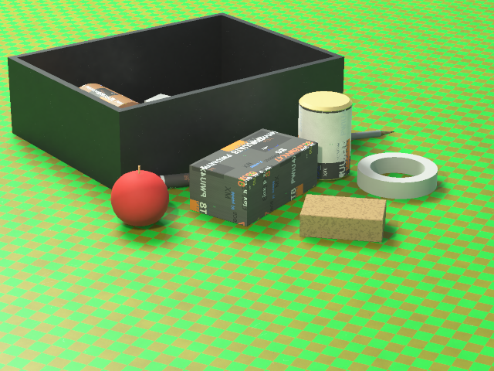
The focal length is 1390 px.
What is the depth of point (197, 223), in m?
1.807
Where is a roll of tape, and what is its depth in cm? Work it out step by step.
Pixel: (397, 185)
Edge pixels: (358, 173), (437, 178)
Size in the image = √((437 − 358)² + (178 − 173)²) = 79 px
Physical size ≈ 10.8 cm
Depth = focal length × physical size ÷ size in the image = 1390 × 10.8 ÷ 79 = 190.0 cm
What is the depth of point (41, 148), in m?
2.045
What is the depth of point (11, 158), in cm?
201.2
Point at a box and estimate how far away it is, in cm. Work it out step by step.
Pixel: (253, 176)
Edge pixels: (191, 209), (317, 146)
Size in the image = √((317 − 191)² + (209 − 146)²) = 141 px
Physical size ≈ 19.8 cm
Depth = focal length × physical size ÷ size in the image = 1390 × 19.8 ÷ 141 = 195.2 cm
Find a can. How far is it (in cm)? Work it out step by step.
Pixel: (327, 131)
Edge pixels: (323, 181), (326, 91)
Size in the image = √((326 − 323)² + (181 − 91)²) = 90 px
Physical size ≈ 12.6 cm
Depth = focal length × physical size ÷ size in the image = 1390 × 12.6 ÷ 90 = 194.6 cm
